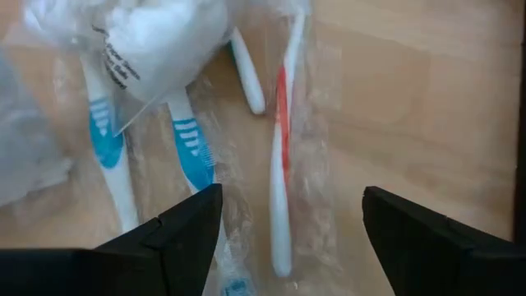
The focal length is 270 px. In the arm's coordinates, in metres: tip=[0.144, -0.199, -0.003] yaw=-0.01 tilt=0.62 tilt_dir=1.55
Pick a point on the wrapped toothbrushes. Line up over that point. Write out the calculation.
Wrapped toothbrushes: at (279, 156)
Going straight down, the gripper lands at: (288, 196)
Error right in the image ≈ -0.004 m
Error up in the image ≈ 0.017 m
Image right, in the arm's axes = (cos(yaw), sin(yaw)) = (cos(-0.01), sin(-0.01)) = (1.000, -0.010)
Image up, in the arm's axes = (-sin(yaw), cos(yaw)) = (0.010, 1.000)
Move = error right × image right + error up × image up = -0.004 × (1.000, -0.010) + 0.017 × (0.010, 1.000) = (-0.004, 0.017) m
Target = tip + move = (0.144, -0.199) + (-0.004, 0.017) = (0.140, -0.182) m
Distance to move = √((-0.004)² + 0.017²) = 0.017 m
Already lined up (within 0.02 m)? 0.017 < 0.02, so yes
